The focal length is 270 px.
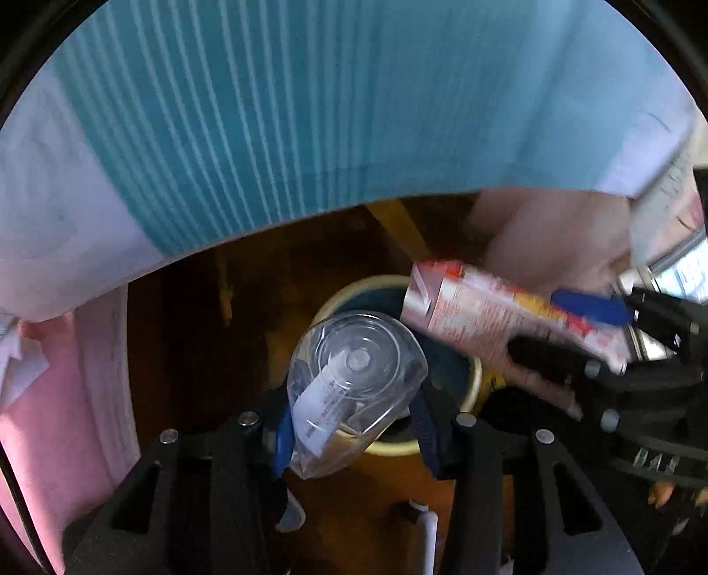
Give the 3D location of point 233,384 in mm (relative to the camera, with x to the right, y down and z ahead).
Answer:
(-249, 182, 528)

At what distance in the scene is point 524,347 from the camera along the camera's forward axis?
0.111 metres

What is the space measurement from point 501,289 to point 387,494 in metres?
0.511

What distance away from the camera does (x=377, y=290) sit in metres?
0.384

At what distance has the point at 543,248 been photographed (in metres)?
0.388

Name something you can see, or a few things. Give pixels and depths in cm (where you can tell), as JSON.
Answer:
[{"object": "crushed clear plastic bottle", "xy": [354, 389]}, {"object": "bin", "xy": [469, 389], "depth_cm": 31.8}, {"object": "cloth-draped counter", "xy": [266, 111], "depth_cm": 5.2}]

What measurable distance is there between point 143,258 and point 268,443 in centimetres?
7.5

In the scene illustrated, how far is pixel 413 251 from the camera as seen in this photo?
432 mm

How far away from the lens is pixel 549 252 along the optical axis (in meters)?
0.389

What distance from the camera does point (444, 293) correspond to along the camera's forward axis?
14.7cm

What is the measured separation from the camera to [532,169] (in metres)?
0.091

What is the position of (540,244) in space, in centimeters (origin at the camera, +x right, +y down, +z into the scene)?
(32.6, -9.3, 38.3)

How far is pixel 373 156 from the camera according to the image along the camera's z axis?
0.074 meters

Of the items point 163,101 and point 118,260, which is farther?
point 118,260

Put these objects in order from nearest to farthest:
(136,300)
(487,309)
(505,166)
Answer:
(505,166)
(487,309)
(136,300)

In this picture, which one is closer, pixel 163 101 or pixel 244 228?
pixel 163 101

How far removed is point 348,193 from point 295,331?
52.4cm

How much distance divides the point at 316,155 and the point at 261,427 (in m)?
0.082
